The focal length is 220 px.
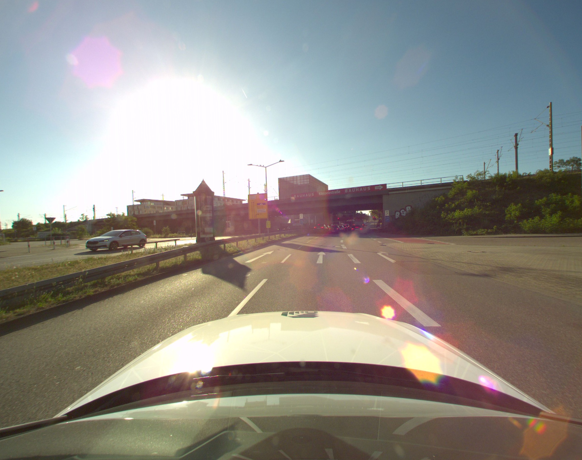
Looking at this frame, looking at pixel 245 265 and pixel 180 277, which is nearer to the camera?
pixel 180 277

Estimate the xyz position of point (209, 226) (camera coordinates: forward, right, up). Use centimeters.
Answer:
(1867, -678, 30)

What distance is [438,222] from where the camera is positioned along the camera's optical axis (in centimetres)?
2552

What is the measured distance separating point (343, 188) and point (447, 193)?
1550cm

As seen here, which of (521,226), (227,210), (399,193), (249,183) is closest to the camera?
(521,226)

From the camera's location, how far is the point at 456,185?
94.3ft

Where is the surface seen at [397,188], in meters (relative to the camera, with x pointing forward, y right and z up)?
(34.64, 16.91, 6.47)

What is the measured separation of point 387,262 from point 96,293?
9.16 meters

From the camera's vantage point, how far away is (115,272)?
20.9 feet

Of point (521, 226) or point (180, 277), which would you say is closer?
point (180, 277)

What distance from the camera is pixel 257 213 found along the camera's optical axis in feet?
88.8

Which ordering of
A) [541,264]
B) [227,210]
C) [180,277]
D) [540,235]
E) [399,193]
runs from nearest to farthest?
[180,277], [541,264], [540,235], [399,193], [227,210]

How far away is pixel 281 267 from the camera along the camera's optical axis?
28.1 ft

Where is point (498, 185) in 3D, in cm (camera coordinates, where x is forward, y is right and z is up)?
(2631, 2526, 530)

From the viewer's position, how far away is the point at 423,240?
1931cm

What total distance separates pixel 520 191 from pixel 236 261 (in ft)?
108

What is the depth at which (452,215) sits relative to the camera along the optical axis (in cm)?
2544

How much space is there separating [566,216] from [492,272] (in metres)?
22.7

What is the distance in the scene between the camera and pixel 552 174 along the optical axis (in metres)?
24.1

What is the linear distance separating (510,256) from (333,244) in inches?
436

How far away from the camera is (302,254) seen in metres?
12.2

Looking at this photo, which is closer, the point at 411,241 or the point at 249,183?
the point at 411,241

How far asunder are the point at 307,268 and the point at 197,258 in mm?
4830
